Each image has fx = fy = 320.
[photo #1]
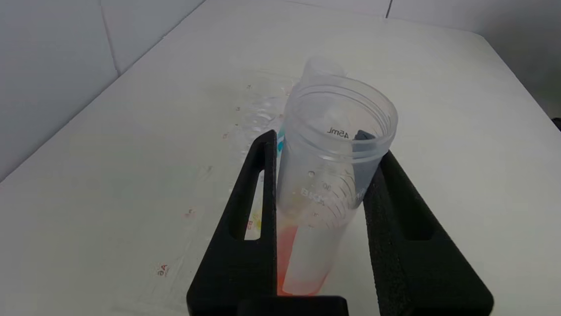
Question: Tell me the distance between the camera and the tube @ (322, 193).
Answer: around 107 mm

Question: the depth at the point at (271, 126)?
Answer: around 380 mm

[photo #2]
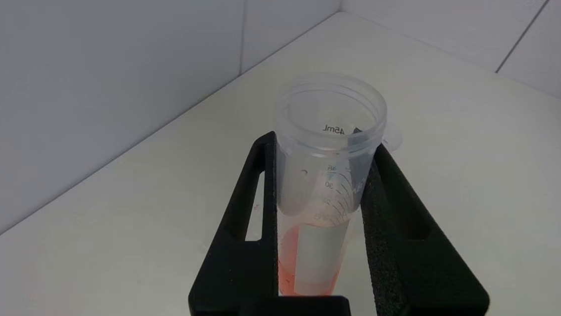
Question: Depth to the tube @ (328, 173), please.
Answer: around 100 mm

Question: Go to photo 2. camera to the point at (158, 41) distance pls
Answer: around 355 mm

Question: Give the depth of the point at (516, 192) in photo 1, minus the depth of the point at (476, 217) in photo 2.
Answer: -67 mm

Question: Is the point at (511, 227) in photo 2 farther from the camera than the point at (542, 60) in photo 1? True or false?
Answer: false

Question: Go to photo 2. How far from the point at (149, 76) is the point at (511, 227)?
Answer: around 483 mm

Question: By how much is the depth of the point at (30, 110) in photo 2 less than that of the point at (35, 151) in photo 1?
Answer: 46 mm

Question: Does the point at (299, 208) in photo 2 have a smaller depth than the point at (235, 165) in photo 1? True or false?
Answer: true

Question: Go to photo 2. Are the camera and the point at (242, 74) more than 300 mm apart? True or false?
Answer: true

